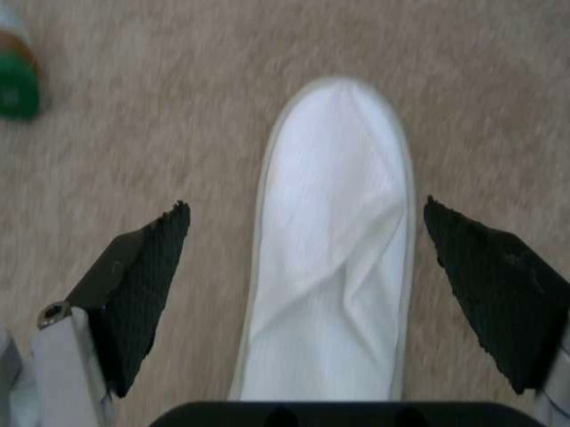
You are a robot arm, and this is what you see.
1. Okay, point (163,362) versus point (268,178): which one's closer to the camera? Return JSON.
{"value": "point (163,362)"}
2. Okay, point (332,65) versus point (366,104): which one's closer to the camera? Return JSON.
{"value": "point (366,104)"}
3. Okay, point (375,389) versus point (433,98): which one's closer to the camera? Return JSON.
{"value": "point (375,389)"}
4. What distance is point (160,53) from the camera at? I need it in centimeters. Return JSON.
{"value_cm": 28.9}
